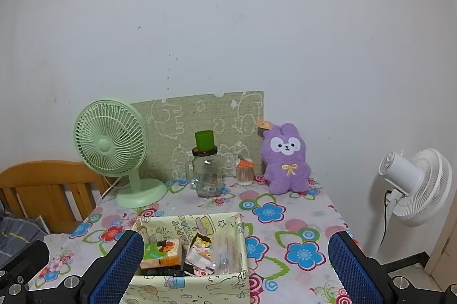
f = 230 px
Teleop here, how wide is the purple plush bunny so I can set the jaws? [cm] Around 12.0 centimetres
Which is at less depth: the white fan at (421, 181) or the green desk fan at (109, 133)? The green desk fan
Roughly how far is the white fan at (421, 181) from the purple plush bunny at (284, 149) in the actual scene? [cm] Around 49.6 centimetres
